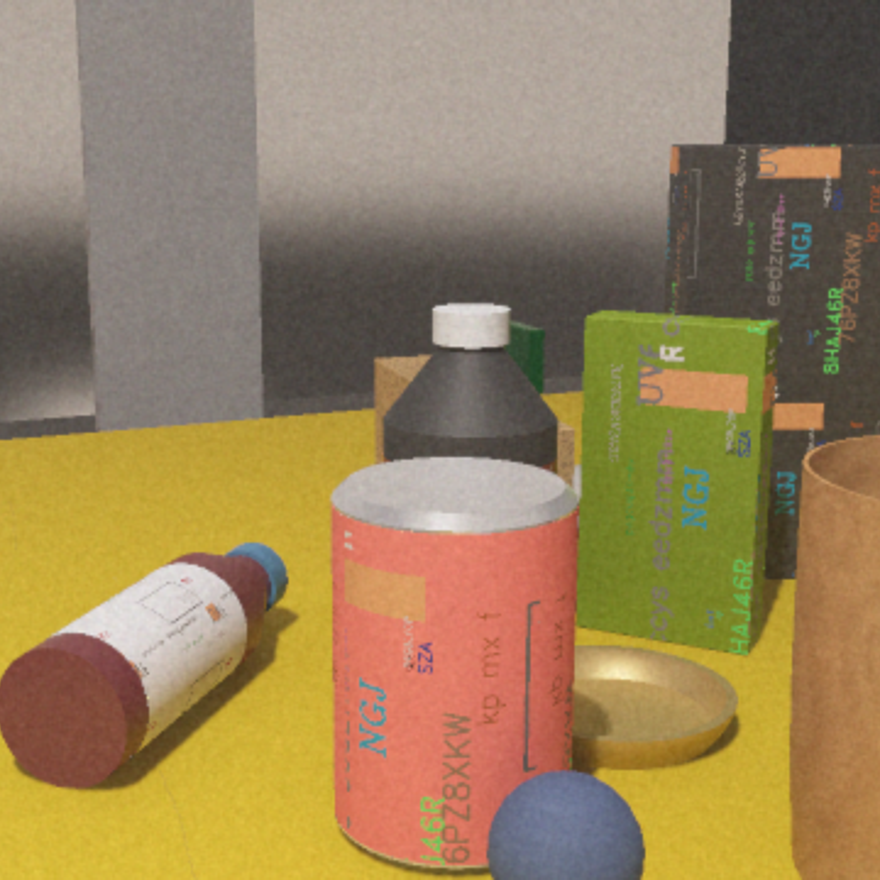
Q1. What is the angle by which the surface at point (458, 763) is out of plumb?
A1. 0°

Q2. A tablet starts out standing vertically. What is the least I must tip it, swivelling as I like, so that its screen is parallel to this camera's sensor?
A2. 13°

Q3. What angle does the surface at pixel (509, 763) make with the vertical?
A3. 0°

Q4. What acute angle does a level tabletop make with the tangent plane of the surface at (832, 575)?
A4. 90°

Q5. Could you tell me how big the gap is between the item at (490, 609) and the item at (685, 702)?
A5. 0.5 inches

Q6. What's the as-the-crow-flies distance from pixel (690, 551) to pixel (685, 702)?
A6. 3.1 inches

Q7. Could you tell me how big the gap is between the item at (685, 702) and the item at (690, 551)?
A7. 1.8 inches

